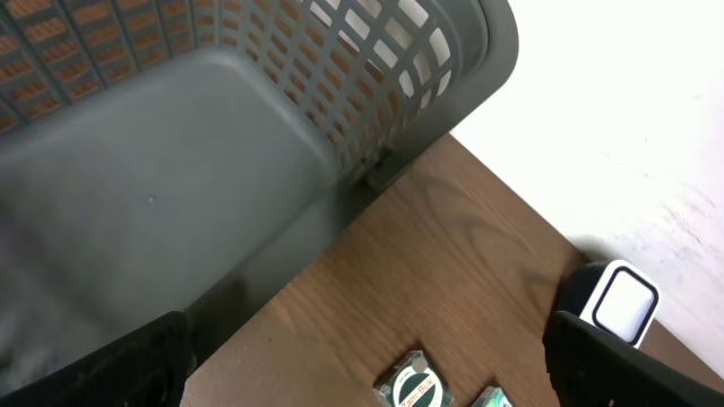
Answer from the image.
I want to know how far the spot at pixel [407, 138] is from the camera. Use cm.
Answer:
Estimated at 16.6 cm.
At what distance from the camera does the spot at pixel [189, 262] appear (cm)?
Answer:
The spot at pixel [189, 262] sits about 34.5 cm away.
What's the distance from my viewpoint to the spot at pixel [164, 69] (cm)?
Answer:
Around 37.9 cm.
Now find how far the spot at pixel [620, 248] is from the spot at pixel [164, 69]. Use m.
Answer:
~0.619 m
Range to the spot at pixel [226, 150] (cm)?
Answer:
Approximately 38.6 cm.
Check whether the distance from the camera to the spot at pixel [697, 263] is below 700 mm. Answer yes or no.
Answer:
yes
